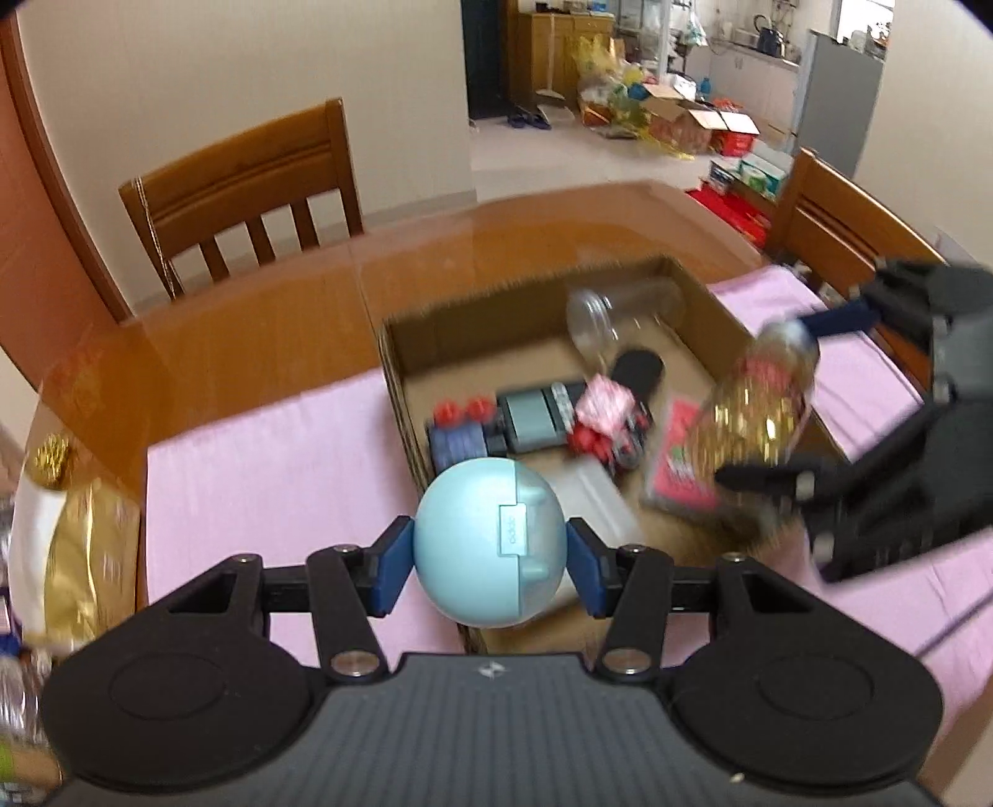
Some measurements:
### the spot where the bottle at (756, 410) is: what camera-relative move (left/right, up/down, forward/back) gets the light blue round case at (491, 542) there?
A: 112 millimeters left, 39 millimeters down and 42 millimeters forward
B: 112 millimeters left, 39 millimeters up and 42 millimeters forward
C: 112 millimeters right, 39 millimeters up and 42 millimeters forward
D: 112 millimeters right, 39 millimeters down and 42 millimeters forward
C

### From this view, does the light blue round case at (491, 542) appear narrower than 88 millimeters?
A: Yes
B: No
A

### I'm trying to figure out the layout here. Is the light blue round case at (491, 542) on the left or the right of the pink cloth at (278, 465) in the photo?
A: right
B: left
A

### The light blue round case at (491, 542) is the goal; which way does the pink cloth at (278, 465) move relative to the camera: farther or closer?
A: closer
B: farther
A

